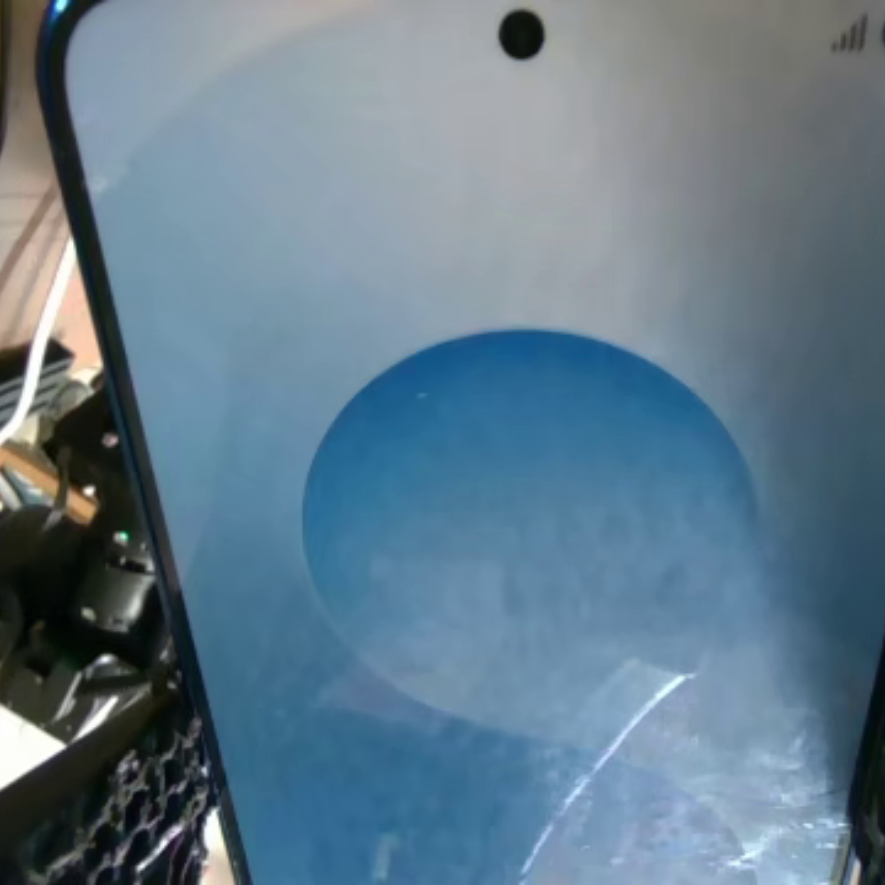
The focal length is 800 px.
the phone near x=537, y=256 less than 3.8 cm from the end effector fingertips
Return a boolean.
False

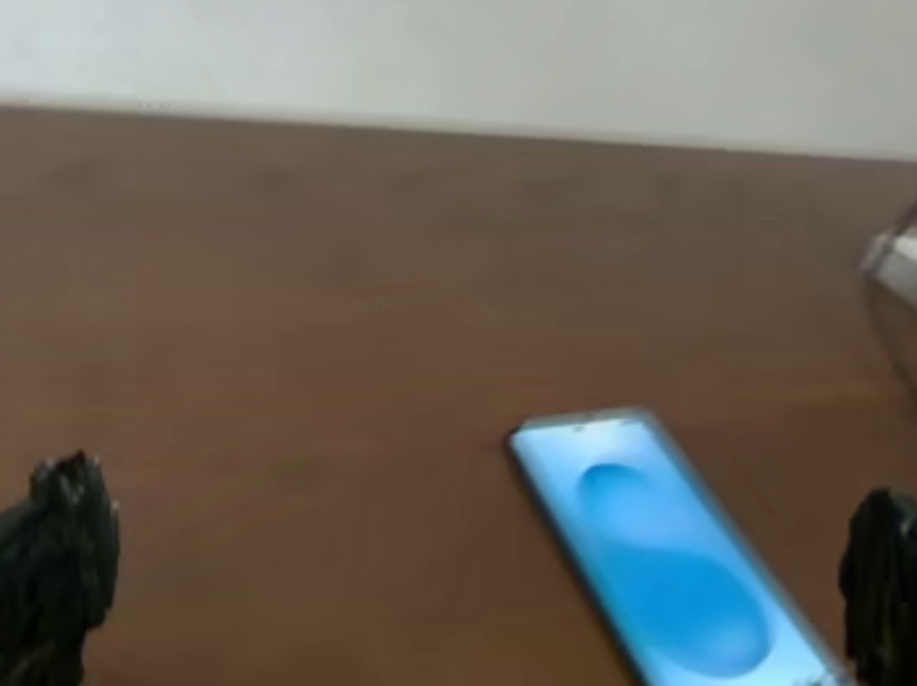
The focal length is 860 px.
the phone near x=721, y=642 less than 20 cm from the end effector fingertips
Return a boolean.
False

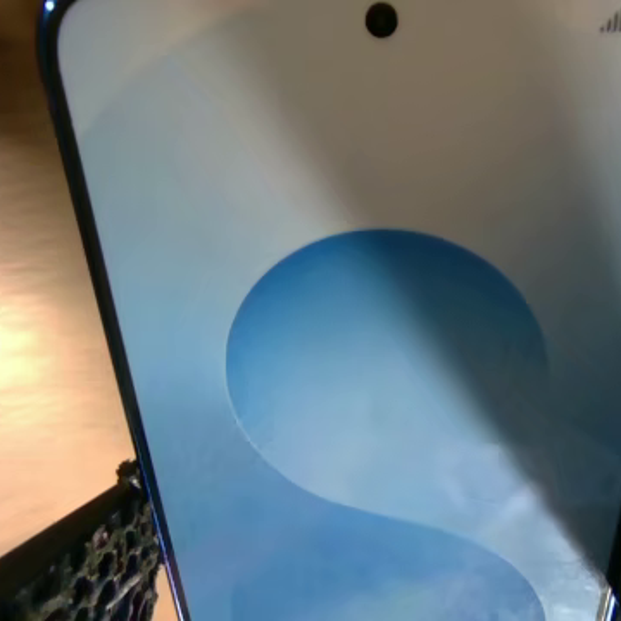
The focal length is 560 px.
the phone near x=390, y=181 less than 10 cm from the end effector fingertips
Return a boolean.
True

